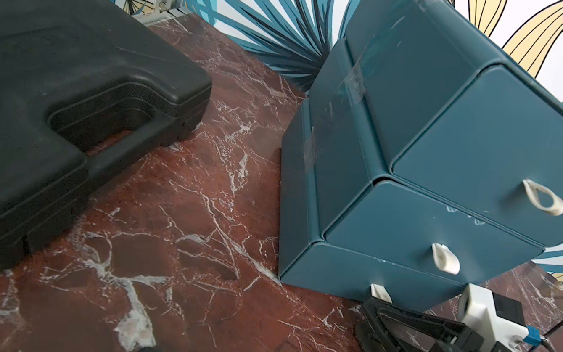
1. Report the depth value at point (109, 237).
(a) 73 centimetres (b) 12 centimetres (c) 40 centimetres (d) 22 centimetres
(d) 22 centimetres
2. I'm trying to figure out how much farther back point (307, 74) is than point (316, 242). Any idea?
(a) 36 centimetres (b) 25 centimetres (c) 51 centimetres (d) 72 centimetres
(a) 36 centimetres
3. Please tell me whether point (255, 312) or point (407, 127) is farther from the camera.
(a) point (407, 127) (b) point (255, 312)
(b) point (255, 312)
4. Distance between point (316, 242) and point (80, 98) please
(a) 58 centimetres (b) 29 centimetres (c) 20 centimetres (d) 41 centimetres
(c) 20 centimetres
5. Range to point (80, 98)?
(a) 22 centimetres (b) 36 centimetres
(a) 22 centimetres
6. what is distance of point (265, 173) to the camera
(a) 35 centimetres (b) 12 centimetres (c) 20 centimetres (d) 62 centimetres
(a) 35 centimetres
